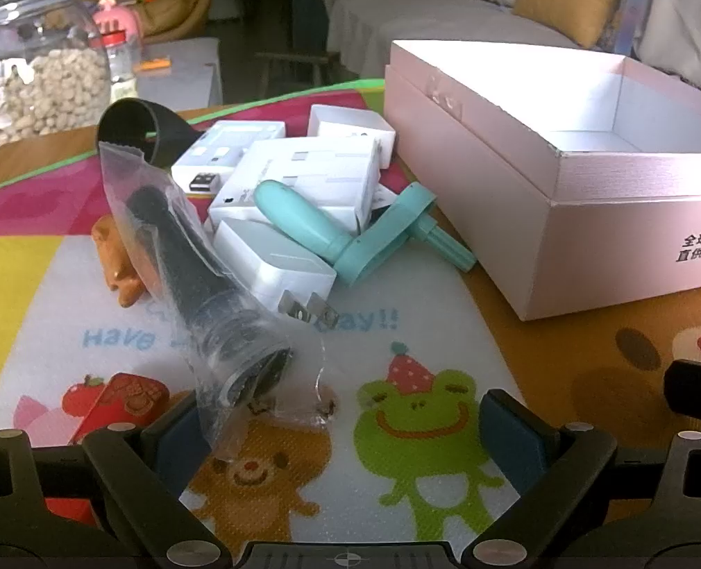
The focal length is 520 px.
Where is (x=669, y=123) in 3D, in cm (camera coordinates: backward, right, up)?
(-30.5, 22.5, 11.2)

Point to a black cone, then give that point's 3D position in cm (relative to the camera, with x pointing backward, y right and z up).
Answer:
[132, 128], at (-28.3, -13.0, 9.3)

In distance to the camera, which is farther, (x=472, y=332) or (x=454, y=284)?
(x=454, y=284)

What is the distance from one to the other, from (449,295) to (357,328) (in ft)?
0.140

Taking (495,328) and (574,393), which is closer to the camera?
(574,393)

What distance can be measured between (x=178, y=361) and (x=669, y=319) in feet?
0.664

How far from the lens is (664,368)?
17.4 cm

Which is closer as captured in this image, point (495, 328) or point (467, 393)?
point (467, 393)

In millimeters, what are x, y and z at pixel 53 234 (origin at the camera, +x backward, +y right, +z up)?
(-249, -160, 27)

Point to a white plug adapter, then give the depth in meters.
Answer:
(271,264), 0.174 meters

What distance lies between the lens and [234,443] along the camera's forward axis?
14.5cm

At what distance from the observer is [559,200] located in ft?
0.528

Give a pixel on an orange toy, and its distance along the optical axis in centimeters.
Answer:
(115, 270), 19.6 centimeters

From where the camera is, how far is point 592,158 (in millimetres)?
154

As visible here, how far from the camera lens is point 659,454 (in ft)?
0.283

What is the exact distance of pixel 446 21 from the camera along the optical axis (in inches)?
49.44

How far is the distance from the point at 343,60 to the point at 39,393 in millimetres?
1727

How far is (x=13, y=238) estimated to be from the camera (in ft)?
0.799

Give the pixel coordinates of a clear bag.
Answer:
(205, 298)

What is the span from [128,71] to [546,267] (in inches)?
32.83

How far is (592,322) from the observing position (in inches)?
7.75
